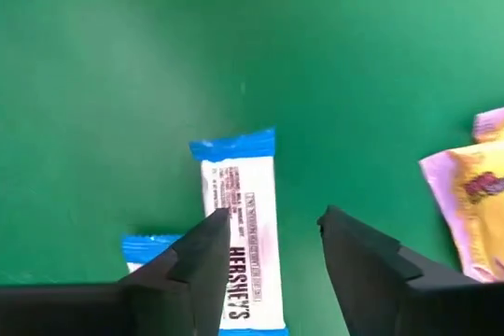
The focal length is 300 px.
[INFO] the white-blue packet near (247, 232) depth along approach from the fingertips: 1 cm.
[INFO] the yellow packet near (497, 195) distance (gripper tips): 8 cm.
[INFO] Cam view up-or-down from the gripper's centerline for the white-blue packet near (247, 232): Down.
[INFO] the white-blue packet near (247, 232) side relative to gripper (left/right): Left.
